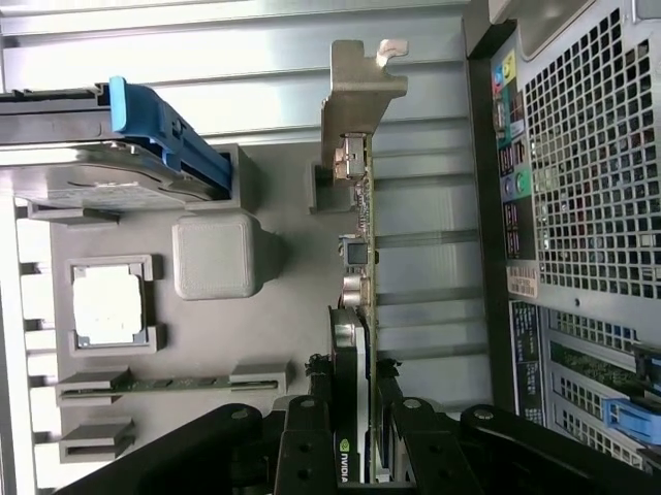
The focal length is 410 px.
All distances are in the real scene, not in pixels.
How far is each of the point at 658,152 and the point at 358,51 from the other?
0.109 meters

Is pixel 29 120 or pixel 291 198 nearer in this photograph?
pixel 29 120

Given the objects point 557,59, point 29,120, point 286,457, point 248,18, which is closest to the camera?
point 286,457

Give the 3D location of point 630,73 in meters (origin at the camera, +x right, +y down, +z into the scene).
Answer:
(0.113, -0.068, 0.151)

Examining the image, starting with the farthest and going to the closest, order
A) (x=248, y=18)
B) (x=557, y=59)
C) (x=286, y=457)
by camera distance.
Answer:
(x=248, y=18), (x=557, y=59), (x=286, y=457)

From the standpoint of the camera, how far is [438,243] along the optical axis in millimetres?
283

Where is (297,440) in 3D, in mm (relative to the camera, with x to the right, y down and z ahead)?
(-7, 40, 87)

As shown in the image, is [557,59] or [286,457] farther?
[557,59]

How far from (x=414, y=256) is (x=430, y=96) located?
0.367ft

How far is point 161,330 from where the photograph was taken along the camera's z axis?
0.272 metres

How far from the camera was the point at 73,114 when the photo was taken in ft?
0.416

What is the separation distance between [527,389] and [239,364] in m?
0.192

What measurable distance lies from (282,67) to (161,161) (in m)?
0.167

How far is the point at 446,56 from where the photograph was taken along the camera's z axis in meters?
0.281

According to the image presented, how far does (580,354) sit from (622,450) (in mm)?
52

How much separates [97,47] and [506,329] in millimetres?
343

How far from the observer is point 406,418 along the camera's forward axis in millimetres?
101

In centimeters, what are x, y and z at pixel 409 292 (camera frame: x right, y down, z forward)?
(5.6, 2.8, 28.4)

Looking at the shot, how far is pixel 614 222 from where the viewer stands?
0.538ft

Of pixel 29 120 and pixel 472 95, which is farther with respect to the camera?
pixel 472 95

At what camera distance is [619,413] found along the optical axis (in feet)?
0.516

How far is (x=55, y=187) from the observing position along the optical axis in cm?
17.0

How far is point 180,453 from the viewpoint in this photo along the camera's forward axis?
85mm
